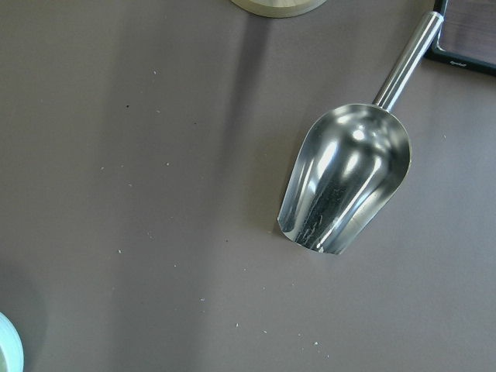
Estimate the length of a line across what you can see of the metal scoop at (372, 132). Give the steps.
Real size ≈ 7.9 cm
Edge pixels: (336, 108), (410, 157)
Size in the image = sqrt((410 - 336)^2 + (157 - 108)^2) = 89 px
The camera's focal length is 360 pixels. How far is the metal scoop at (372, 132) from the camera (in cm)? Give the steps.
Depth = focal length * real size / size in the image = 360 * 7.9 / 89 = 32.0 cm
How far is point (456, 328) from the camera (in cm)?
36.1
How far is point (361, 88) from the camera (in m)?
0.362
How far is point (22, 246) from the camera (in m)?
0.355
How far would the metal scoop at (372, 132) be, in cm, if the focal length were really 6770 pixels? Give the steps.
Depth = focal length * real size / size in the image = 6770 * 7.9 / 89 = 600.9 cm
